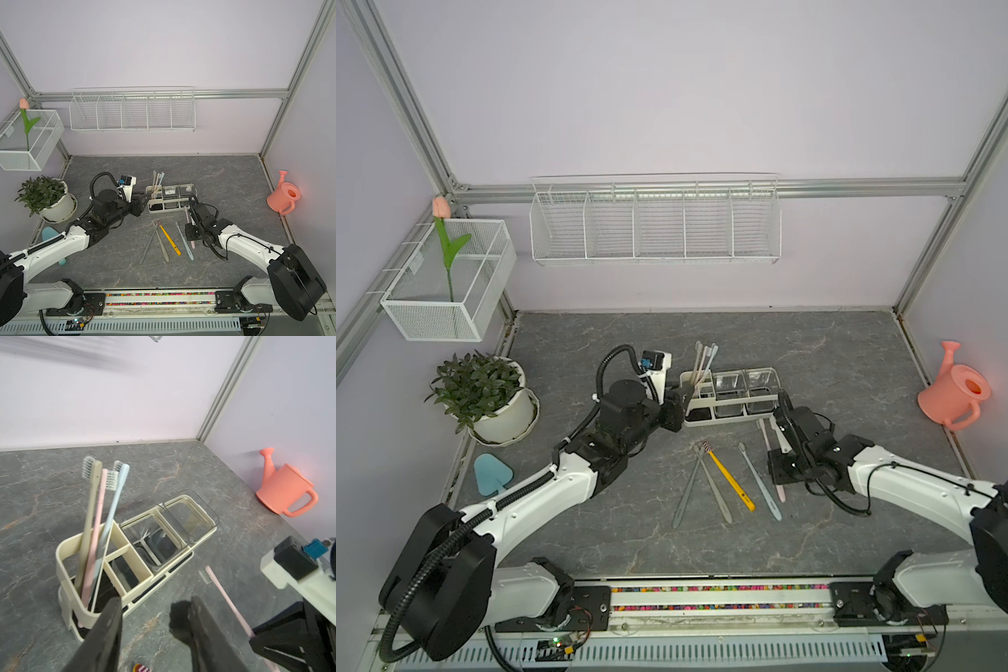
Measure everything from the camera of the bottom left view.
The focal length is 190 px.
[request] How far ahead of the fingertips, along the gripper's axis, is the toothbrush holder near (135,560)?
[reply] 9.9 cm
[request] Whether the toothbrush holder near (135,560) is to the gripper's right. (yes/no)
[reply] no
